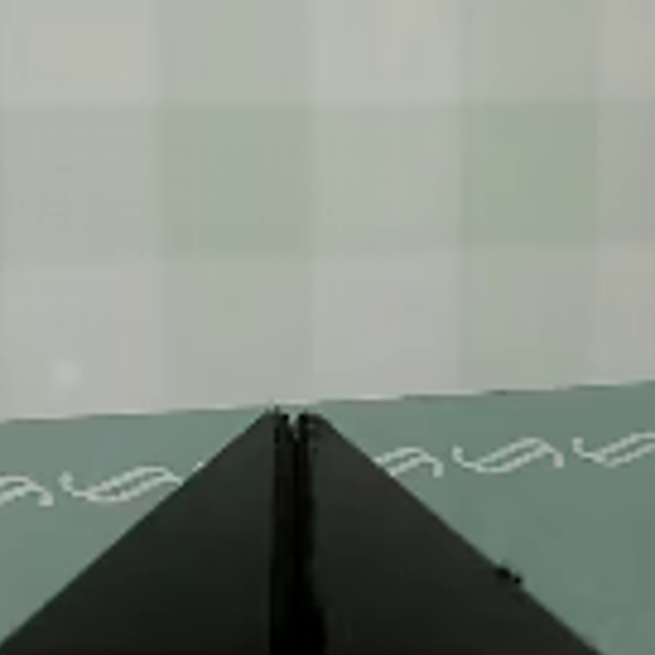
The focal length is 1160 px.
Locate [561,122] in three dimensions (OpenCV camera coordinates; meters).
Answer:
(0.063, -0.055, 0.309)

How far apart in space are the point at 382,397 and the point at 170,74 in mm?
102

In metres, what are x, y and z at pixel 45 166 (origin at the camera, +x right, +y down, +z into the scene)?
(-0.070, -0.040, 0.286)

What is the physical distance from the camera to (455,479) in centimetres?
32.1

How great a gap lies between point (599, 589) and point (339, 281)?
11.8cm

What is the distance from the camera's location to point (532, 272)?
0.315m

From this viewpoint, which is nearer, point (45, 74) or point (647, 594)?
point (45, 74)

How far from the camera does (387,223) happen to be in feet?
1.001

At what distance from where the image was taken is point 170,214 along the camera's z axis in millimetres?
294

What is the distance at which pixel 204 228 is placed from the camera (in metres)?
0.297

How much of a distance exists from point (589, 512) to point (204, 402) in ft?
0.375

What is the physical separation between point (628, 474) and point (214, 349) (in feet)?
0.405

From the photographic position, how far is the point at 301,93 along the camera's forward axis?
0.295 metres

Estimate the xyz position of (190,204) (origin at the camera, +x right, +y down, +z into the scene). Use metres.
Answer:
(-0.035, -0.031, 0.295)

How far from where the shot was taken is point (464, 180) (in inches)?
12.09

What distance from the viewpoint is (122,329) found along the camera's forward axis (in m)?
0.297

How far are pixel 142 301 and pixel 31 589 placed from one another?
0.267ft

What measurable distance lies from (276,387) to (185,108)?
0.077 metres

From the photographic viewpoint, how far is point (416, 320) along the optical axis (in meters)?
0.311
